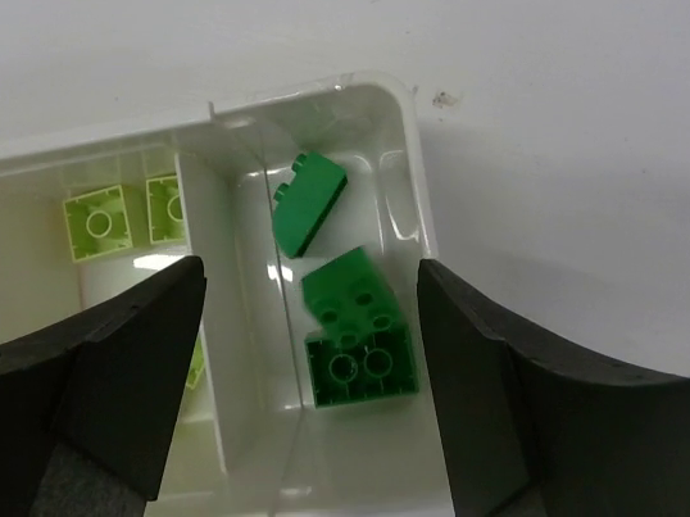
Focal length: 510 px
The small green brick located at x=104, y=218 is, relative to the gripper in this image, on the left.
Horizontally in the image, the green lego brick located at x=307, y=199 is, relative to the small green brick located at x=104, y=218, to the right.
